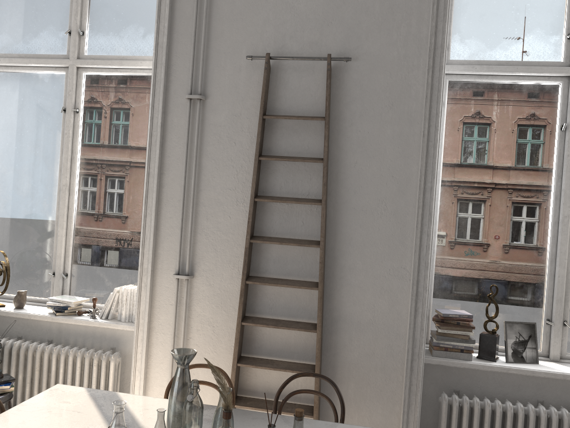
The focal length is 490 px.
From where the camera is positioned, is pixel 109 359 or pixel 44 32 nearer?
pixel 109 359

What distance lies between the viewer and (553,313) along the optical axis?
3285 mm

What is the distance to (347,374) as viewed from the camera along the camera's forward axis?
9.99ft

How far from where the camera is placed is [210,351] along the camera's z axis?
126 inches

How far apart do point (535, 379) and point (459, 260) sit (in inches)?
34.2

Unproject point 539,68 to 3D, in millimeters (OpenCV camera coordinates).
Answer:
(1703, -998, 3301)

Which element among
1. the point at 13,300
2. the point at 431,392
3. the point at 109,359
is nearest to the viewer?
the point at 431,392

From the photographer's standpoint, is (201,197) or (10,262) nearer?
(201,197)

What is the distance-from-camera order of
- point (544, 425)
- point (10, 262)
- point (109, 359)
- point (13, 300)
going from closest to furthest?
point (544, 425) < point (109, 359) < point (13, 300) < point (10, 262)

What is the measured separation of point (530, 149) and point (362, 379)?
75.2 inches

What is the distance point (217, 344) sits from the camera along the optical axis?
318cm

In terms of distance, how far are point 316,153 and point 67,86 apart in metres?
2.18

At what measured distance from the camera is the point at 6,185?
13.2ft

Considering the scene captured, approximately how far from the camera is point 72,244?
3.91m

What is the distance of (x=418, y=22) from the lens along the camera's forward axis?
2.98 meters

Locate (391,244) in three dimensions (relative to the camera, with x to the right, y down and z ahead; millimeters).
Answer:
(649, 159, 3005)

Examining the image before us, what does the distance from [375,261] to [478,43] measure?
171cm

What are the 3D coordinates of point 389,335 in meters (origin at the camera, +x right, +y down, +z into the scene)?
(0.64, 0.71, 3.00)

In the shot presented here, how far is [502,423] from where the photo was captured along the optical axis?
307 cm

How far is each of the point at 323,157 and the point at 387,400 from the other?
154 cm

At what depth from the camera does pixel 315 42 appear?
3.09m

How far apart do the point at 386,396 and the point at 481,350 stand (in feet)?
2.40
